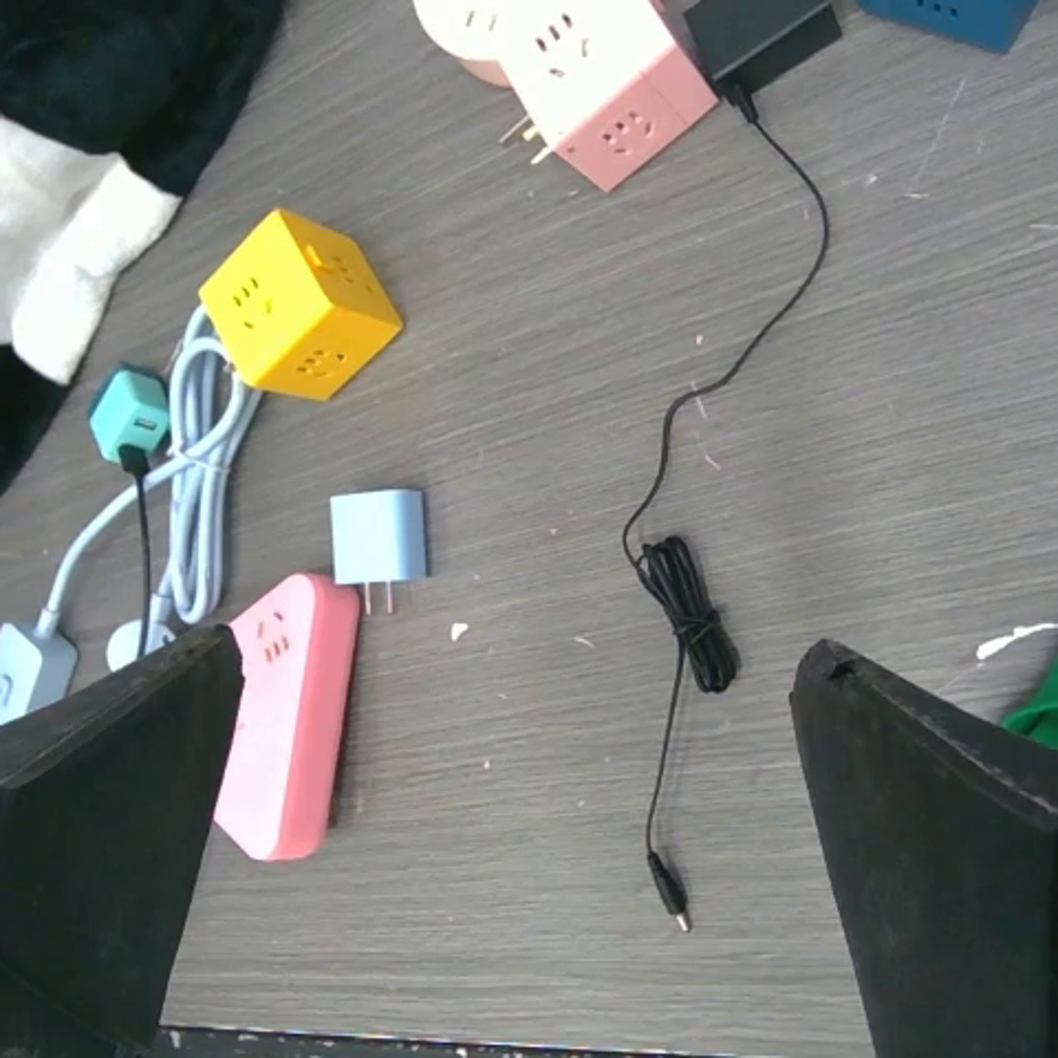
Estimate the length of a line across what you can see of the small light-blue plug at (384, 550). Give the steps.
Actual size ≈ 4.4 cm
Endpoints: (333, 554), (426, 548)
Size in pixels = √((426 − 333)² + (554 − 548)²) = 93 px
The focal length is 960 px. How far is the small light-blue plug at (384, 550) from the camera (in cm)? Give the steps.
Depth = focal length × actual size ÷ size in pixels = 960 × 4.4 ÷ 93 = 45.4 cm
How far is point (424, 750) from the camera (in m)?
0.457
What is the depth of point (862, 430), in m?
0.361
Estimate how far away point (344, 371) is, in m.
0.466
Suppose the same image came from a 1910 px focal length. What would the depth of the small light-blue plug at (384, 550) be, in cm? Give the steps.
Depth = focal length × actual size ÷ size in pixels = 1910 × 4.4 ÷ 93 = 90.4 cm
